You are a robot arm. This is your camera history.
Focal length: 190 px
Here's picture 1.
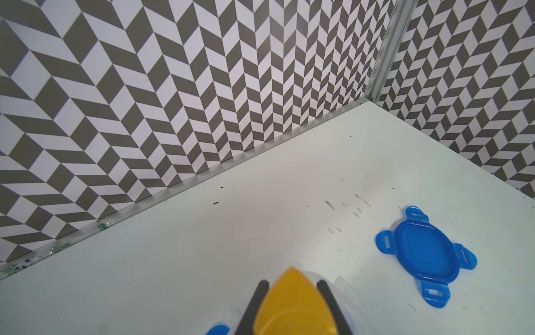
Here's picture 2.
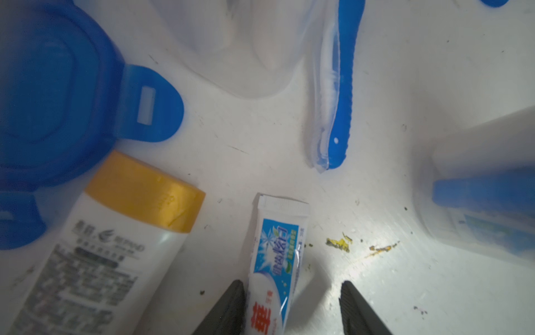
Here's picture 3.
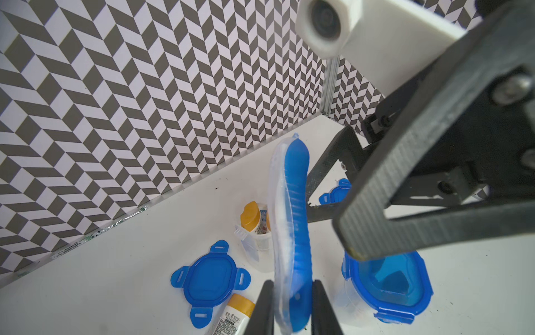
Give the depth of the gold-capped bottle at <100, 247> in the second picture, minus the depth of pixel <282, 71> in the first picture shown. -26.9 centimeters
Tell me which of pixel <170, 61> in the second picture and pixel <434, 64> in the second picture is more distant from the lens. pixel <434, 64> in the second picture
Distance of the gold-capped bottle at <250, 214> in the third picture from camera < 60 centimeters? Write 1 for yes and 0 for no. 1
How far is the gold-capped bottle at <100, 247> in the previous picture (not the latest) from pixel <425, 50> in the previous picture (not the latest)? 19.7 centimeters
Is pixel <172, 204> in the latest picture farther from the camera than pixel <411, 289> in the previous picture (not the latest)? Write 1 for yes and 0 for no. 1
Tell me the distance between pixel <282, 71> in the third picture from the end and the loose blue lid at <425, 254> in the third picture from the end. 34.5 centimeters
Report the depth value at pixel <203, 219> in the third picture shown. 40.0 centimeters
